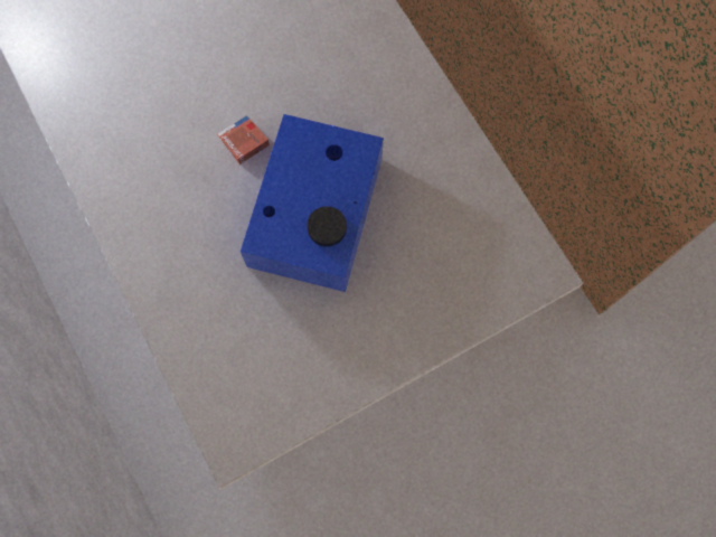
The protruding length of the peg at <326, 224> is 1.4 cm.
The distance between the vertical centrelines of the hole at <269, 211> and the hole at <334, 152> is 12.1 cm.
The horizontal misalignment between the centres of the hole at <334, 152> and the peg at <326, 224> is 10.9 cm.
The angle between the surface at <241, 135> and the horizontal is 18°.
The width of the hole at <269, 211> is 1.7 cm.
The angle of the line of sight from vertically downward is 17°.
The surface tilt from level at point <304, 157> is 0°.
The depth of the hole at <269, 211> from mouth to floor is 3.2 cm.
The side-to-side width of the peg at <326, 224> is 5.2 cm.
